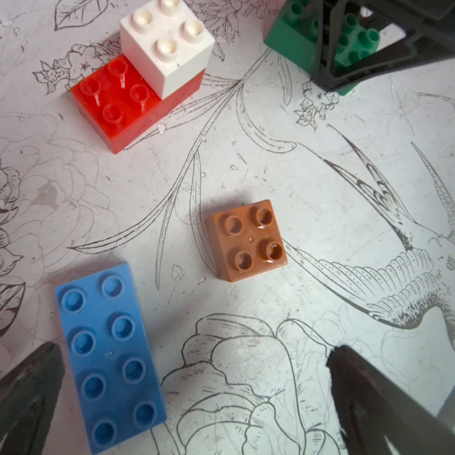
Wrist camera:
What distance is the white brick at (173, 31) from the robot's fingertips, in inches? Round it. Looks like 5 in.
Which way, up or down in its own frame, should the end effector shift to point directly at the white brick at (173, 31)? The gripper should go up.
